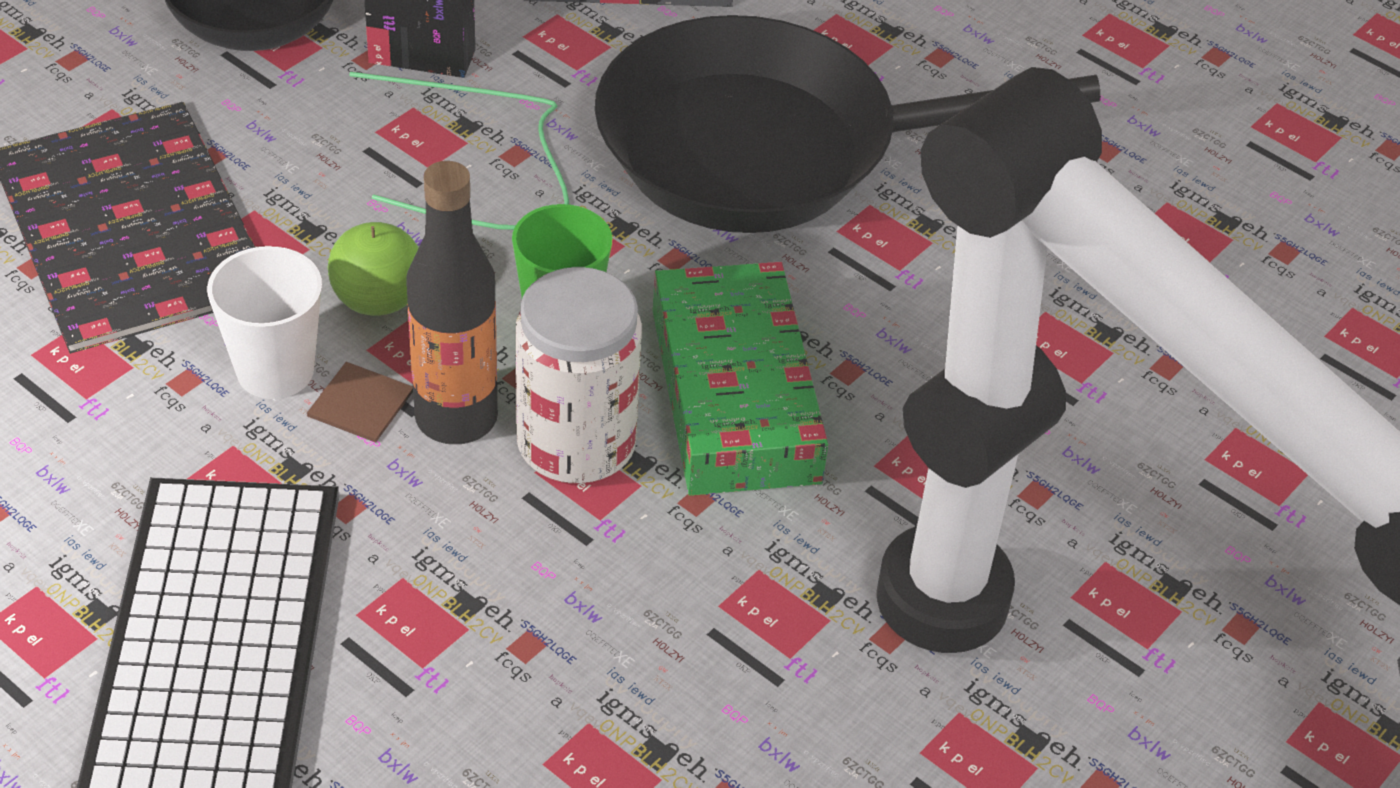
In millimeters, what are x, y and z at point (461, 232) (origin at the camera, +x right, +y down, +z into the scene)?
(-157, -106, 1480)

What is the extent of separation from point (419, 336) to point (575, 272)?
0.378 feet

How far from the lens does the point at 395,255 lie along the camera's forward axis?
165.0 centimetres

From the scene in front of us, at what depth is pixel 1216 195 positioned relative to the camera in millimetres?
1832

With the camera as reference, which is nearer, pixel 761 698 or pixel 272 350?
pixel 761 698

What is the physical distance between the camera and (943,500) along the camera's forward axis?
1.43 metres

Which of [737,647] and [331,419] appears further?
[331,419]

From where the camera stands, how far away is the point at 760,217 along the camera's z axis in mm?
1737

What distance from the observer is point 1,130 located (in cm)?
180.7

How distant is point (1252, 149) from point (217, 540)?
0.91 m

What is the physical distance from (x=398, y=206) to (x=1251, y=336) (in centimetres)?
75.4

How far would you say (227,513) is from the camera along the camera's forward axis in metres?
1.53

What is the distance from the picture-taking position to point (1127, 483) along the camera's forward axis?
161.9cm

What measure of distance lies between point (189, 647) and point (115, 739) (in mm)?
79

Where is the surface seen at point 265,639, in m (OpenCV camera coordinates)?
(-0.283, 0.160, 1.467)

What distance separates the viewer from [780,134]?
6.062ft

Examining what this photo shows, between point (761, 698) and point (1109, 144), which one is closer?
point (761, 698)
